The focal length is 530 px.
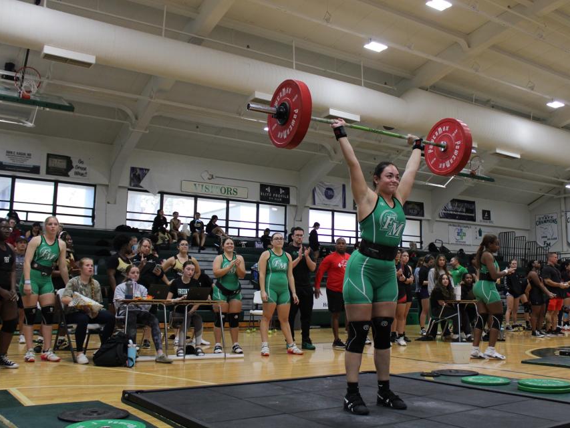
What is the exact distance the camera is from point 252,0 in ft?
28.7

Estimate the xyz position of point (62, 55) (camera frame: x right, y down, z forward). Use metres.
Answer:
(-3.44, -2.44, 8.21)

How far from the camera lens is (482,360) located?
234 inches

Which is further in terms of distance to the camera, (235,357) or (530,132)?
(530,132)

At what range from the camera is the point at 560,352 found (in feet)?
20.1

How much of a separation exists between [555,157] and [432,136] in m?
11.0

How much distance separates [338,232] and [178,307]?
12824 millimetres

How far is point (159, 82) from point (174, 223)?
435 centimetres

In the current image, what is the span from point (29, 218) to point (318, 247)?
7966 mm

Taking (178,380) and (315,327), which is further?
(315,327)

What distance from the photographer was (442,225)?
2118cm

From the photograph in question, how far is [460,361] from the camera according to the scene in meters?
5.56

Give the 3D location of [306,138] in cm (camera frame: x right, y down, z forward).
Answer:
(67, -235, 1643)

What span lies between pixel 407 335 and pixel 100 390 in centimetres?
704

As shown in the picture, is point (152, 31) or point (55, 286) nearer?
point (55, 286)

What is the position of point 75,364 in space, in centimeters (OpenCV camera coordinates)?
(-203, 146, 515)

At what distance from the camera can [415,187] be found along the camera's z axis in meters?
20.5

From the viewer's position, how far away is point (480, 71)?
1184 cm

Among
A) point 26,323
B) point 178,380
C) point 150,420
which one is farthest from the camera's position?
point 26,323

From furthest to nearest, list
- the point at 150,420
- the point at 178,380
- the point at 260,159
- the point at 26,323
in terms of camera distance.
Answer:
1. the point at 260,159
2. the point at 26,323
3. the point at 178,380
4. the point at 150,420

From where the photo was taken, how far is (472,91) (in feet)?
46.7

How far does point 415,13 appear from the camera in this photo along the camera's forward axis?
1015 cm

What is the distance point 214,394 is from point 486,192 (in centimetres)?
2064
